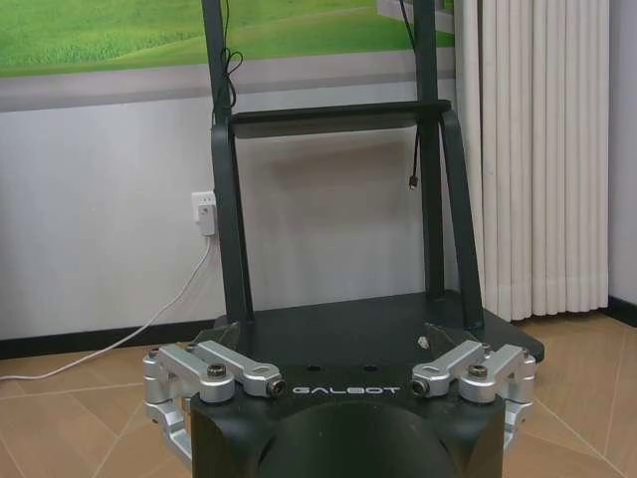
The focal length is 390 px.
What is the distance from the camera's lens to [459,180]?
34.57 inches

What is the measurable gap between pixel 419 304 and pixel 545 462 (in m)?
0.504

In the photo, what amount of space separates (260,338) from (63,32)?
941 mm

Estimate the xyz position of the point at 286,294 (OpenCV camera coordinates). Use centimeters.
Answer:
(-8.4, 15.6, 115.9)

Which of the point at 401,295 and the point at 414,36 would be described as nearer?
the point at 414,36

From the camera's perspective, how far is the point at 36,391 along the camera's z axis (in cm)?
92.5

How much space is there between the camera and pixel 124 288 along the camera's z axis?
1126 millimetres

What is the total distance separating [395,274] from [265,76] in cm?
67.9

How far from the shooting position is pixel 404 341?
84.6 cm

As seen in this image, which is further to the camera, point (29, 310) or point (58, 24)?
point (29, 310)

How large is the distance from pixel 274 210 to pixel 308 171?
147mm

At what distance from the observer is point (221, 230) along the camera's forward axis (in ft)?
2.723

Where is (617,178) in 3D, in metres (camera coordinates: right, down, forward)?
(0.800, -0.166, 1.021)

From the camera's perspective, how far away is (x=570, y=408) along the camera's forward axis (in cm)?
70.8

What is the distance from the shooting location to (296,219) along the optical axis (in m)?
1.129

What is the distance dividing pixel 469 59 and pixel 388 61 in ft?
0.714

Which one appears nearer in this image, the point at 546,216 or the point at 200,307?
the point at 546,216

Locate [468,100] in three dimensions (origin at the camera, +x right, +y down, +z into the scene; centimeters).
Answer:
(38.8, -35.8, 98.0)

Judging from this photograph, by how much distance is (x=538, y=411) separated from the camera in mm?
693

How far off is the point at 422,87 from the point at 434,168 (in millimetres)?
210

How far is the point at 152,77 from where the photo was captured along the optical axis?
104.1 cm
